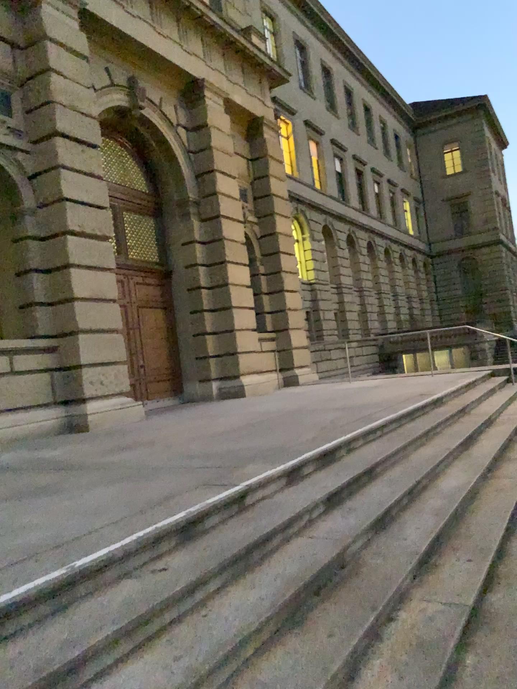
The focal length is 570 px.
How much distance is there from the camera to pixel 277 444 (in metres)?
4.66

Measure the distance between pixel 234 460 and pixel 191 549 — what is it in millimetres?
1545

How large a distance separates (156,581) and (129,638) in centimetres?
33

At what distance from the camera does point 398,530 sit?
3.58m

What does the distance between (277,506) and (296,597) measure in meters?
0.77

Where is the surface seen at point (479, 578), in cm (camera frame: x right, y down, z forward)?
(124, 135, 321)

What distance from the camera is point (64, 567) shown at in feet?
7.57

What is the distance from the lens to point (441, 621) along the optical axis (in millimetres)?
2656

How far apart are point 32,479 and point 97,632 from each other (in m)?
2.58

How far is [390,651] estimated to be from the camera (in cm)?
244

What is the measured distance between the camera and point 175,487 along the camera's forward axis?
11.9 feet

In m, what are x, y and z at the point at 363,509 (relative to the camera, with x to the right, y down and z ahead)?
(0.68, 1.10, 3.69)

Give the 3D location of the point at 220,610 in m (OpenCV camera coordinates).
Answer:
(-0.15, 1.13, 2.36)

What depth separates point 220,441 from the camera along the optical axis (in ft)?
16.3

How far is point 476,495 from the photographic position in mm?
4645

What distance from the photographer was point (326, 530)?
129 inches
